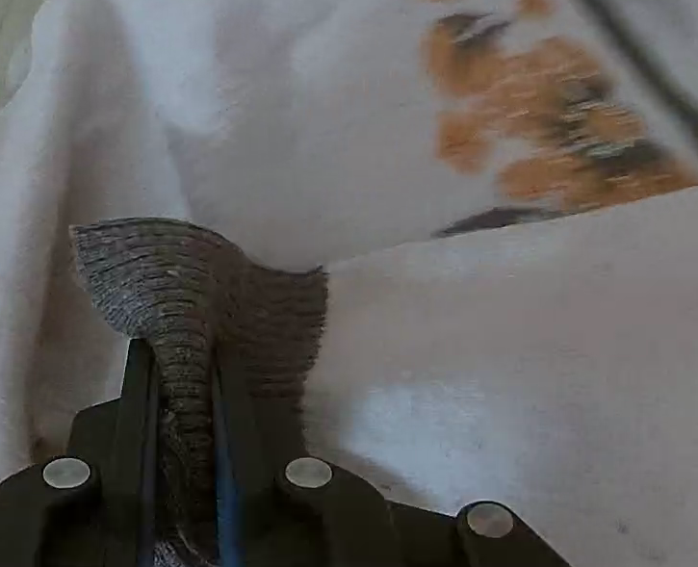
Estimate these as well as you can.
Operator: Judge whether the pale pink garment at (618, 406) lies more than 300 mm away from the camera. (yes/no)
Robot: No.
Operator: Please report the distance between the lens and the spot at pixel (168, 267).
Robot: 118 mm.
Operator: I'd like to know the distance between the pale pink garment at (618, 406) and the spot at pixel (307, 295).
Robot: 76 mm.
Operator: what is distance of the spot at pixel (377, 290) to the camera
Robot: 131 mm.
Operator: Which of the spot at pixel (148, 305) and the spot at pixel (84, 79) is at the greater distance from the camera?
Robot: The spot at pixel (84, 79).
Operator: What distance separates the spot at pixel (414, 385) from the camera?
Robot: 123 mm.
